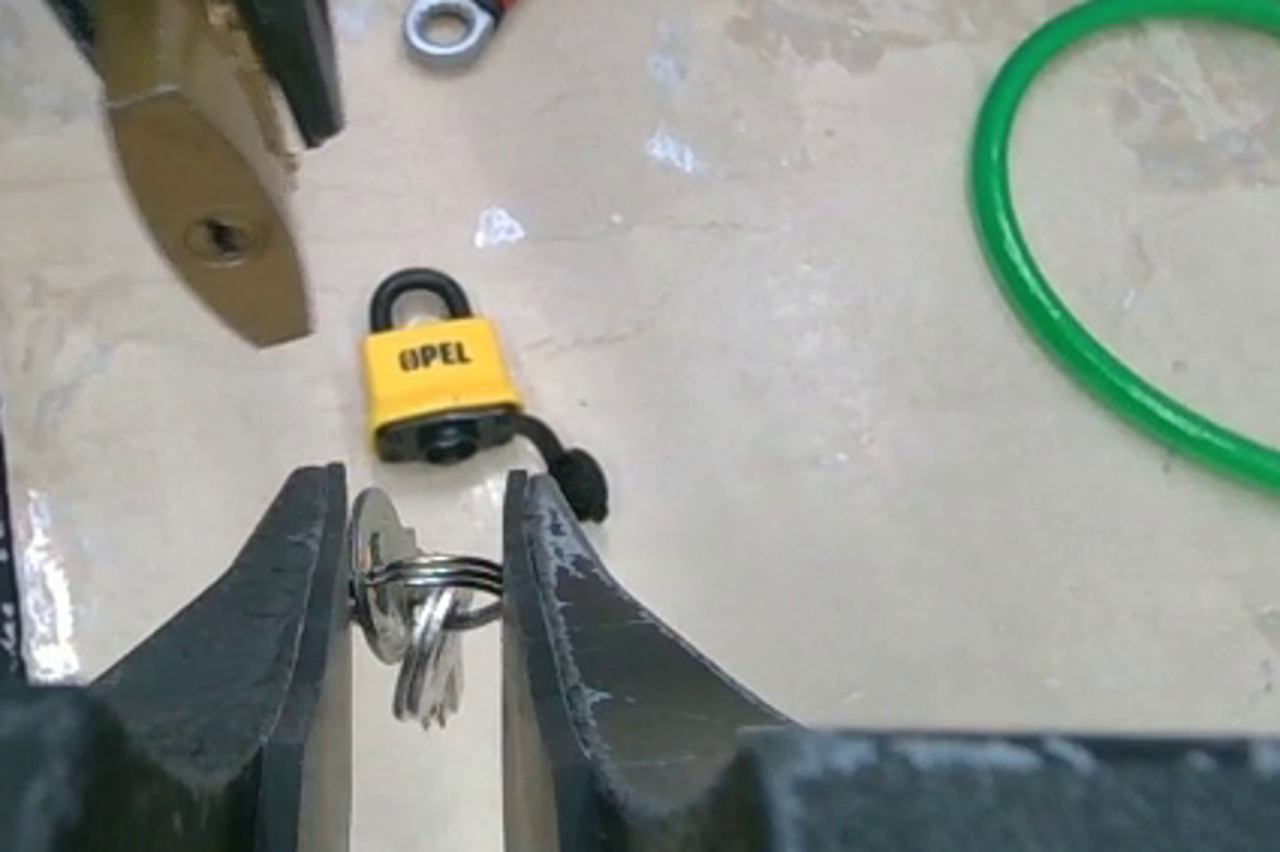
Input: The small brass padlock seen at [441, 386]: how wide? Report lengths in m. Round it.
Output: 0.04
